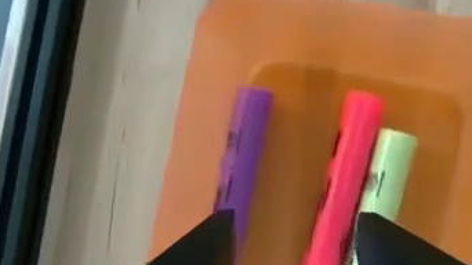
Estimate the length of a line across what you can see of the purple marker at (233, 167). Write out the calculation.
Real size ≈ 1.6 cm
Opposite edges: (221, 165), (254, 172)
Size in the image = √((254 − 221)² + (172 − 165)²) = 34 px
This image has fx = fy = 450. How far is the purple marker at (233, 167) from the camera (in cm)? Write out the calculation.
Depth = focal length × real size ÷ size in the image = 450 × 1.6 ÷ 34 = 21.2 cm
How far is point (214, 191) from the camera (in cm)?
21.9
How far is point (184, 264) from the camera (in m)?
0.074
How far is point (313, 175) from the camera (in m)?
0.220
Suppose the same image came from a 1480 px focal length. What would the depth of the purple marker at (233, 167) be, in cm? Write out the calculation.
Depth = focal length × real size ÷ size in the image = 1480 × 1.6 ÷ 34 = 69.6 cm
